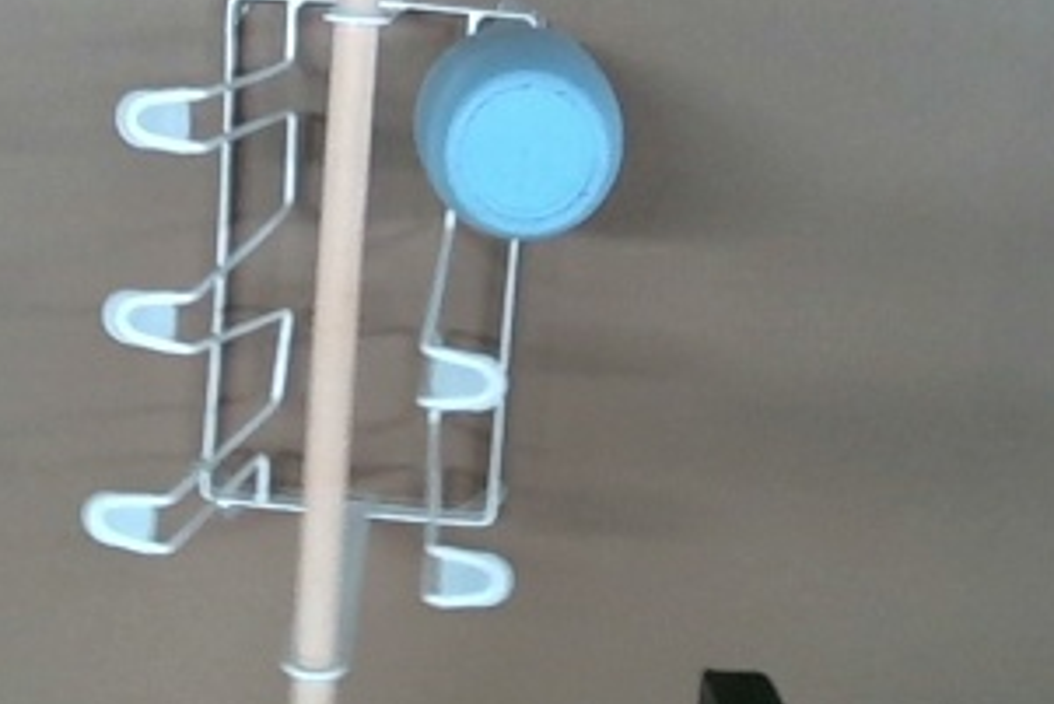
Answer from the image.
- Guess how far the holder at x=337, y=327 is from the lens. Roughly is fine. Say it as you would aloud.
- Four hundred twenty-seven millimetres.
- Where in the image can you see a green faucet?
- Not visible.
